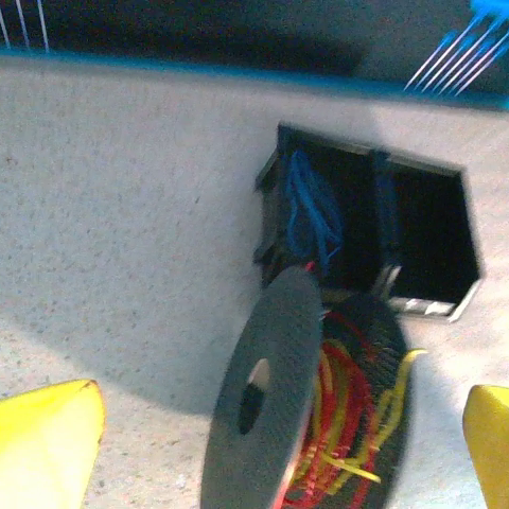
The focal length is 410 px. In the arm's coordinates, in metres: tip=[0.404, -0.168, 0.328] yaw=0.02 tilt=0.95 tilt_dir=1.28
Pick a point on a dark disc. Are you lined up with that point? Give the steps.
Dark disc: at (261, 414)
Going straight down, the gripper lands at: (144, 424)
Gap right in the image ≈ 0.058 m
Gap up in the image ≈ 0.005 m
Image right, in the arm's axes = (cos(yaw), sin(yaw)) = (cos(0.02), sin(0.02)) = (1.000, 0.020)
Image up, in the arm's axes = (-sin(yaw), cos(yaw)) = (-0.020, 1.000)
Move = gap right × image right + gap up × image up = 0.058 × (1.000, 0.020) + 0.005 × (-0.020, 1.000) = (0.058, 0.006) m
New position = tip + move = (0.404, -0.168) + (0.058, 0.006) = (0.462, -0.162) m
Length of the move = √(0.058² + 0.006²) = 0.058 m
Lined up (within 0.02 m)? 0.058 ≥ 0.02, so no
